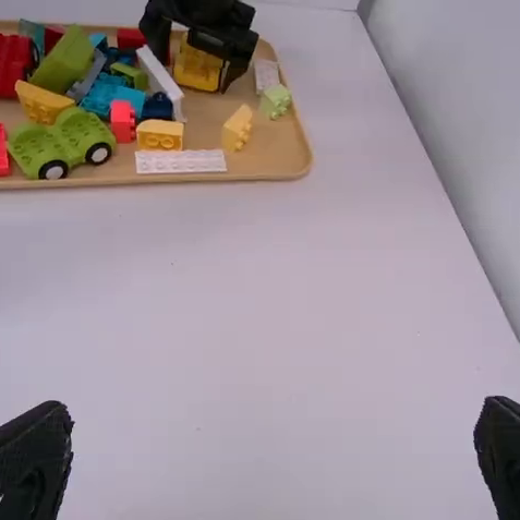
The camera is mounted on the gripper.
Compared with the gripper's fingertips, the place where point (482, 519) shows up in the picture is lower.
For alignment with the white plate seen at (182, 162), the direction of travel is left.
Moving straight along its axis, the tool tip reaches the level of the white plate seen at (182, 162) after 396 millimeters.
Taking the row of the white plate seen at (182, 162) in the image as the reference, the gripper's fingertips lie below it.
